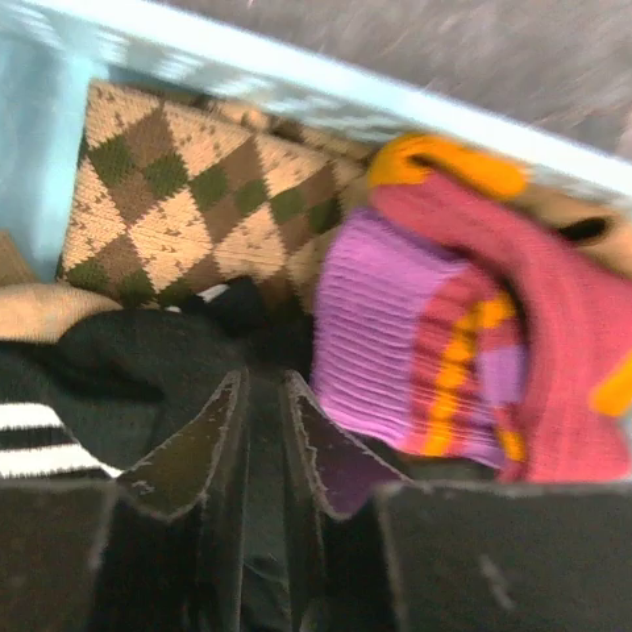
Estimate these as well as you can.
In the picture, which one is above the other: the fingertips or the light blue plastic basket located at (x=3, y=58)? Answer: The light blue plastic basket located at (x=3, y=58)
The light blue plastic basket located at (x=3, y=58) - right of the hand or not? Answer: No
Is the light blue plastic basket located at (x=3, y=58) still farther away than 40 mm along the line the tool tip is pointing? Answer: Yes
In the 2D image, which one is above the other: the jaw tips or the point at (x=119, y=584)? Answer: The jaw tips
